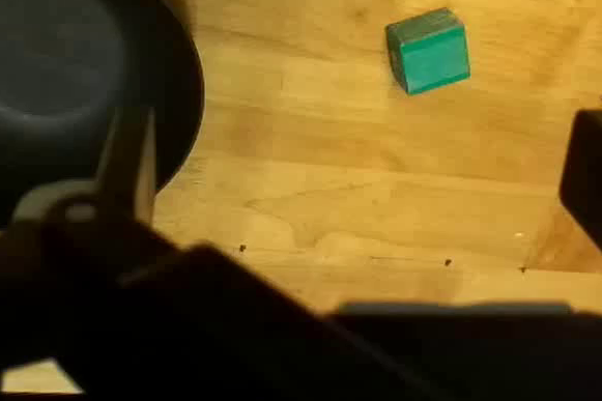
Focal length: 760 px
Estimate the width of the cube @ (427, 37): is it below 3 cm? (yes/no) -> No
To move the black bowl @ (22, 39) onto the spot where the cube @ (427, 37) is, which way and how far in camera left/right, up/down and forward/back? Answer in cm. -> 23 cm to the right; 0 cm up; 1 cm forward
